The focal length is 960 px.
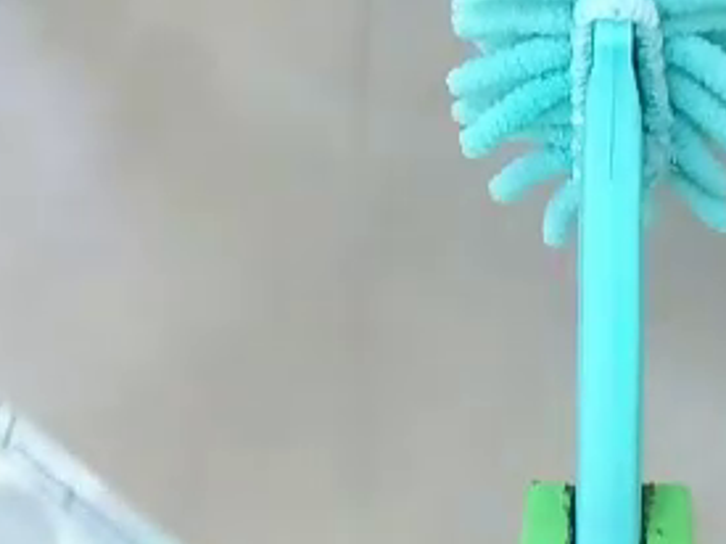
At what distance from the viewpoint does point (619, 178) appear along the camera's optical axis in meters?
0.134

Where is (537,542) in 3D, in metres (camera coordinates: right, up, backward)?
(0.023, -0.037, -0.123)

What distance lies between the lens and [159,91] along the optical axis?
0.686 metres

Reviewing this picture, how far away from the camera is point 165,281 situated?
2.093 feet

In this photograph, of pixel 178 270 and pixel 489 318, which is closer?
pixel 489 318

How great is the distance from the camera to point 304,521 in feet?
1.789

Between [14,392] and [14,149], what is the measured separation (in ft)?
0.660

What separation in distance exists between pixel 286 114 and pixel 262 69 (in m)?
0.043

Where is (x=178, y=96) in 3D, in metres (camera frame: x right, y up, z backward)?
(-0.136, 0.125, -0.675)

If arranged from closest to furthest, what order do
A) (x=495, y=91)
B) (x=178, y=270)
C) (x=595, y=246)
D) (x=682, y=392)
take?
(x=595, y=246)
(x=495, y=91)
(x=682, y=392)
(x=178, y=270)

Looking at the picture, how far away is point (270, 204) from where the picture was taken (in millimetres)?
611

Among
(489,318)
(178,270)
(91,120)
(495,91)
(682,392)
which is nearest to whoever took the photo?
(495,91)

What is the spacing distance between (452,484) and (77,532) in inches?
17.12

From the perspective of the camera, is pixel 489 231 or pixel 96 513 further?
pixel 96 513

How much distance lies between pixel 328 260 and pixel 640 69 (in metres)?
0.444

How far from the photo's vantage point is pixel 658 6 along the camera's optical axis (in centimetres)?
14.3

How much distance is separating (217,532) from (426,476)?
14.6 cm

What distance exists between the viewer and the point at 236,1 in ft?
2.204

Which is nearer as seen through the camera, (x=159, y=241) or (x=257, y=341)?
(x=257, y=341)

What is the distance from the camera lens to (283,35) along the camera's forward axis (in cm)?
64.2

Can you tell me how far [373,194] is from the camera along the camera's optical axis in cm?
57.6

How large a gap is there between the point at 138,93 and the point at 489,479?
1.287 ft

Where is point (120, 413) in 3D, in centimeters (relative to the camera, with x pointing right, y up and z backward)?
(-16.7, -9.4, -63.2)
